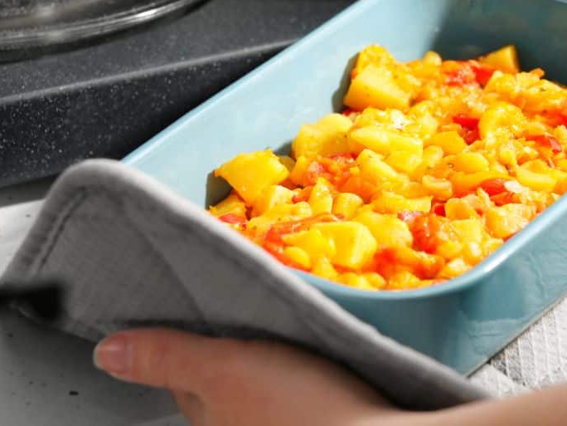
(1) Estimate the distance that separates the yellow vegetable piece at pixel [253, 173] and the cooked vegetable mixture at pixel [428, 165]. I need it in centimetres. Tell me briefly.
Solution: Estimated: 6.5 centimetres.
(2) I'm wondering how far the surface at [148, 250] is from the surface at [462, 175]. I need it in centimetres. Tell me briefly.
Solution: roughly 13.6 centimetres
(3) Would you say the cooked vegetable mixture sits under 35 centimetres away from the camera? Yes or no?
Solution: No
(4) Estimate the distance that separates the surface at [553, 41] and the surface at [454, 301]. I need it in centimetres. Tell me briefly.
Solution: Around 20.0 centimetres, point to point.
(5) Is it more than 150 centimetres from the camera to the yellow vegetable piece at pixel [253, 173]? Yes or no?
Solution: No
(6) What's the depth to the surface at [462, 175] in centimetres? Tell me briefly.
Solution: Roughly 64.2 centimetres.
